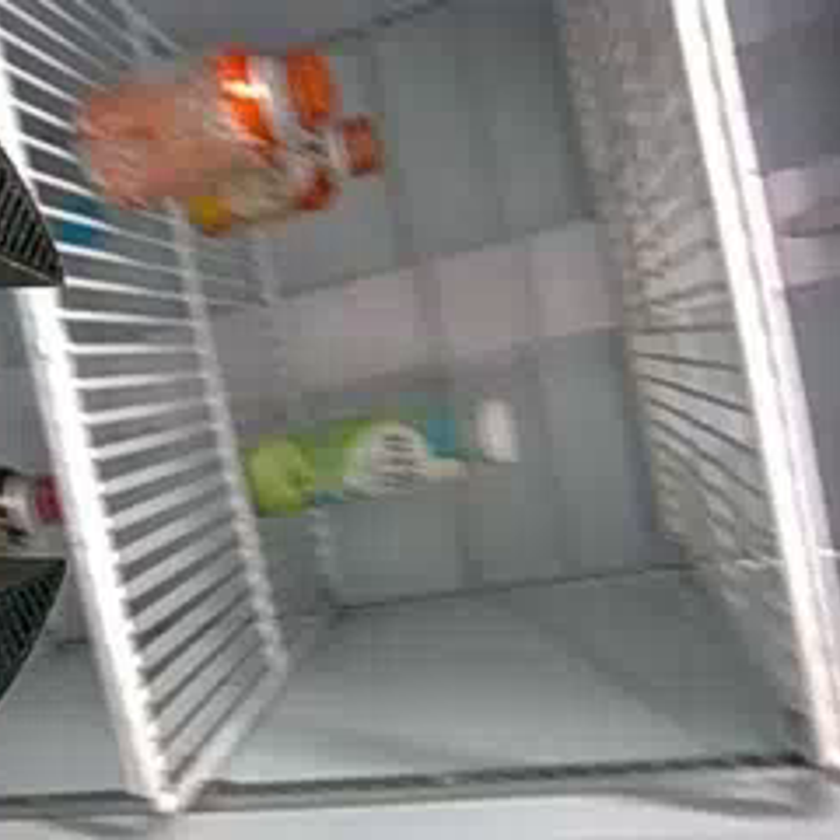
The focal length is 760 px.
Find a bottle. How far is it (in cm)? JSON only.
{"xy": [180, 131], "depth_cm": 37.2}
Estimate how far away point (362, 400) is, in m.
0.653
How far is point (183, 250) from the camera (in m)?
0.492
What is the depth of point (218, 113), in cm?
36.6
